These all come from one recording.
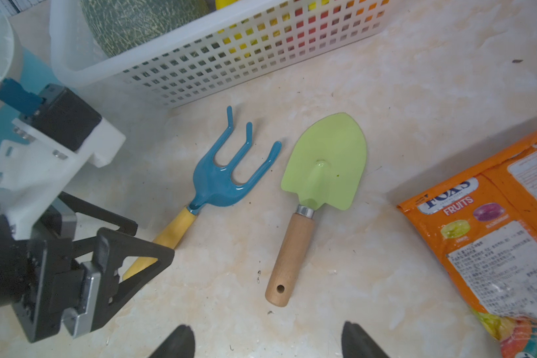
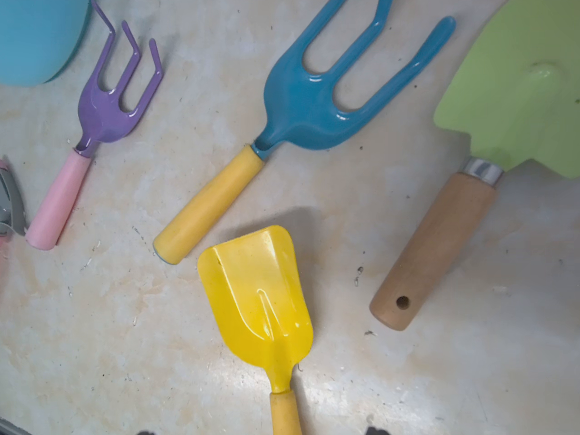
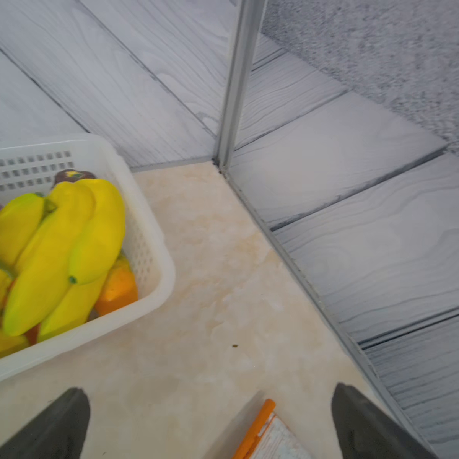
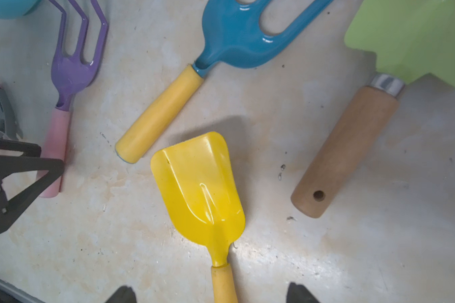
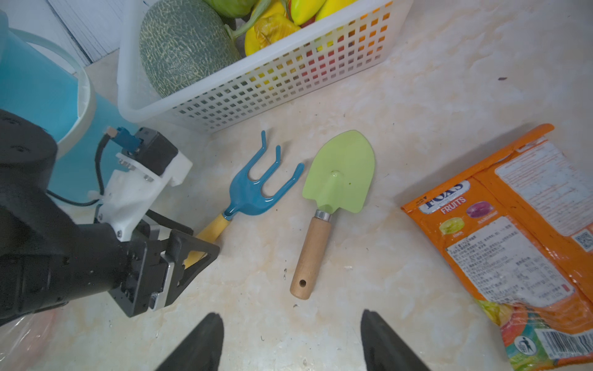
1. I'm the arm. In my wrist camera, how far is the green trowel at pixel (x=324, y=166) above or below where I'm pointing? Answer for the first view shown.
Up 2.0 cm
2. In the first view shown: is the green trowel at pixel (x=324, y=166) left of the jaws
No
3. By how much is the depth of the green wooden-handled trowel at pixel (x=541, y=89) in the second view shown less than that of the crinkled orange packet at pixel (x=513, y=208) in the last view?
2.4 cm
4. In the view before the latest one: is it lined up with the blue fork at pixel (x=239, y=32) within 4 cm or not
No
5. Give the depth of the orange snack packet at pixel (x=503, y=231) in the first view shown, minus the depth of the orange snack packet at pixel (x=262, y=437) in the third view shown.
-8.7 cm
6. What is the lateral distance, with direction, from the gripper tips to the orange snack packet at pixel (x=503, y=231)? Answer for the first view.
Right 16.4 cm
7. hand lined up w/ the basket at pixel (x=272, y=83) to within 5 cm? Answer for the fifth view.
No
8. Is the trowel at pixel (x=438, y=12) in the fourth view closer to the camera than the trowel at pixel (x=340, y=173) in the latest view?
Yes
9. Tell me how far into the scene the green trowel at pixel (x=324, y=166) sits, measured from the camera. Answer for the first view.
~21.1 cm
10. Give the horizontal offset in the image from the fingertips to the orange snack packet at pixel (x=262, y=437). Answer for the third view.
Right 4.7 cm
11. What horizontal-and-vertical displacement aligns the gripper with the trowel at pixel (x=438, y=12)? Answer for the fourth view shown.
Right 12.0 cm; up 9.9 cm
